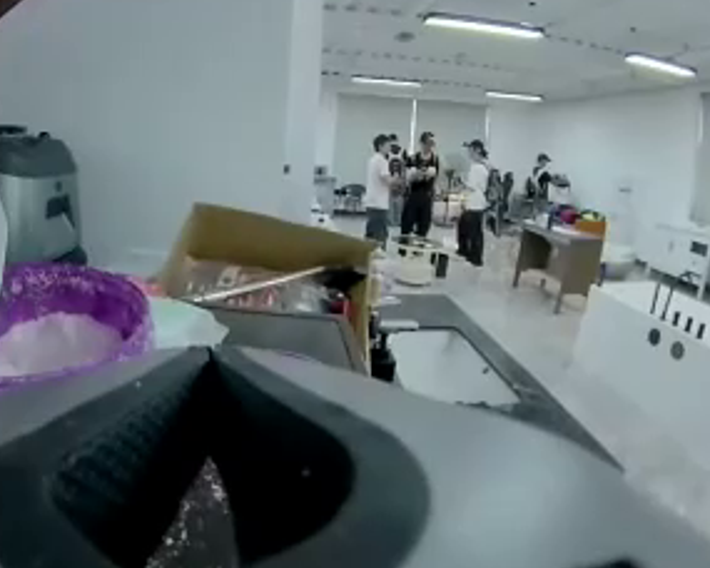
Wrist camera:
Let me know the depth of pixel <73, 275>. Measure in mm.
254 millimetres.

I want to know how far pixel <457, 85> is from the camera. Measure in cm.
452.3 centimetres.

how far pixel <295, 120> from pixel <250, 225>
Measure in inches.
29.1 inches.

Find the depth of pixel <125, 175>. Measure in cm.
125.4 centimetres.

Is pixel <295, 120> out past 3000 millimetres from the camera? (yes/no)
No.

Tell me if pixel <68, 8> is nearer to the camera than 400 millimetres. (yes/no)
No.

